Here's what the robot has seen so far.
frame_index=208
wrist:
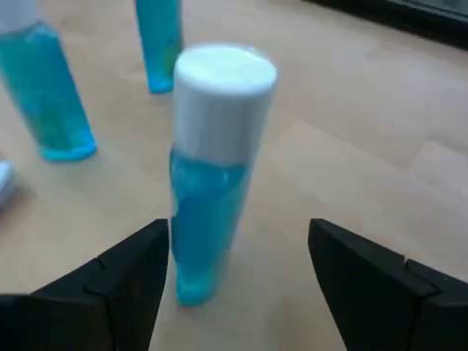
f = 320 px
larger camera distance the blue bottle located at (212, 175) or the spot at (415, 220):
the spot at (415, 220)
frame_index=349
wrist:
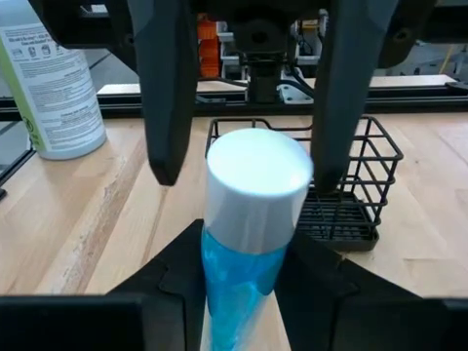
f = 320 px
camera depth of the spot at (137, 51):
3 in
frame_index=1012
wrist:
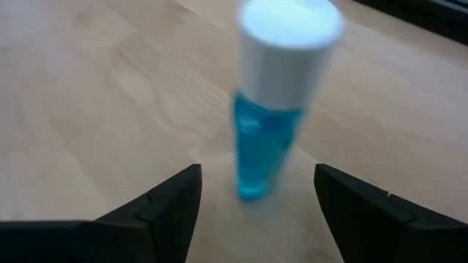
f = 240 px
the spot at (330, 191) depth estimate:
4 in
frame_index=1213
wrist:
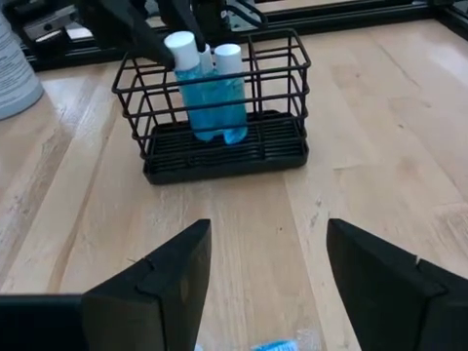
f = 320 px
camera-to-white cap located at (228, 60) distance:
10 in
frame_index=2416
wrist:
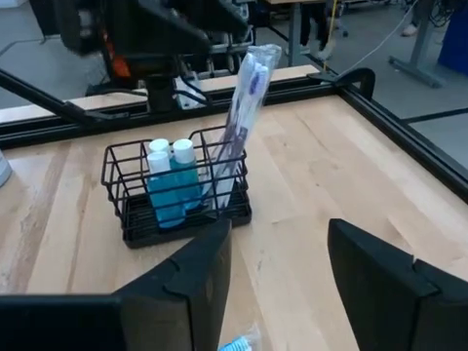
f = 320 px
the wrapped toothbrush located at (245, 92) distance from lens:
13 in
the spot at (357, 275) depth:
3 in
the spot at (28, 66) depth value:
129 in
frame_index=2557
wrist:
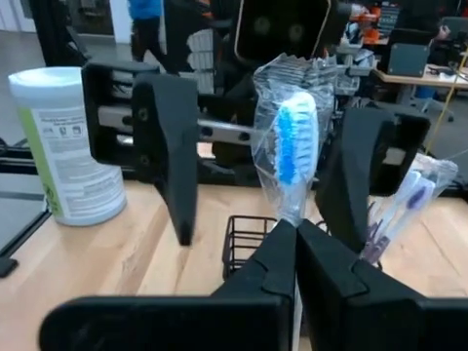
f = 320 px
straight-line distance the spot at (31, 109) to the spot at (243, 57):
13 in
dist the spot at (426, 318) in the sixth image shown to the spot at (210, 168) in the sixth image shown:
22 in
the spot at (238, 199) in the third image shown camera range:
5 in
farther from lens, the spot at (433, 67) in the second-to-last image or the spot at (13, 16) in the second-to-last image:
the spot at (13, 16) in the second-to-last image
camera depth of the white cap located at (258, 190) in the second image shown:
2 in
